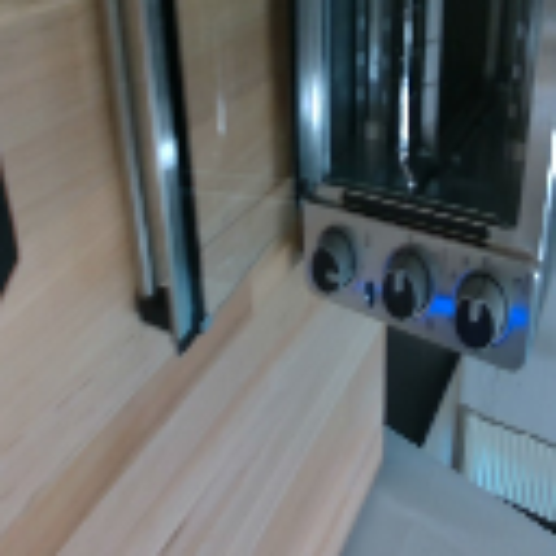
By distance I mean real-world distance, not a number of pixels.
**Any idea how far the spot at [97, 527] is from the spot at [49, 410]? A rough figure will do.**
3 inches

**How far does the spot at [380, 397] sit from the spot at [249, 319]? A rough figure will do.**
15 inches

**For the log: distance between the spot at [6, 527] and the spot at [288, 519]? A rough figure will do.**
14 inches

**Compared with the spot at [288, 206], is the spot at [288, 519] closer to the camera?**
No

